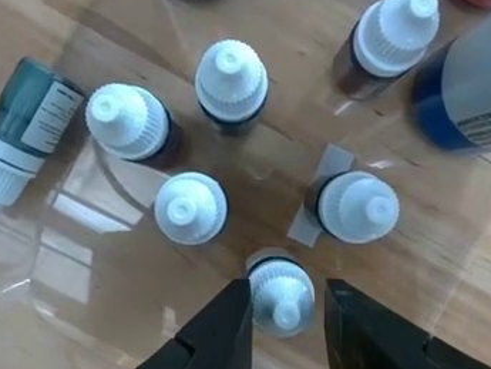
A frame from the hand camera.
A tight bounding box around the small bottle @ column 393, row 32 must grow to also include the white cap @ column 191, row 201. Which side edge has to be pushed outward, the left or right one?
Left.
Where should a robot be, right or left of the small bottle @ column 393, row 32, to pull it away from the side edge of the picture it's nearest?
Left.
